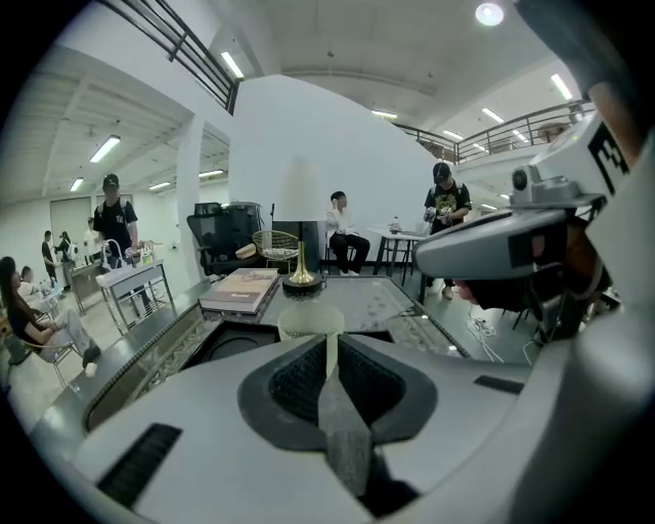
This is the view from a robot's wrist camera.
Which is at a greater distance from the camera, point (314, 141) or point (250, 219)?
Point (314, 141)
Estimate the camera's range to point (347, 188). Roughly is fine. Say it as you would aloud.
Eight feet
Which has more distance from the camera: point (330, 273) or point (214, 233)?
Point (330, 273)
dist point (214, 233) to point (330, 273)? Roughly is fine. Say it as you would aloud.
Five feet
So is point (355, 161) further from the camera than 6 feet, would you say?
Yes
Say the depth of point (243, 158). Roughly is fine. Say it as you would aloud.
Seven feet
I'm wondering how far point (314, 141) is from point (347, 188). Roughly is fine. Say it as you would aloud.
Three feet
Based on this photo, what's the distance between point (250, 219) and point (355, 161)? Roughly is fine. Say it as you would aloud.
Six feet
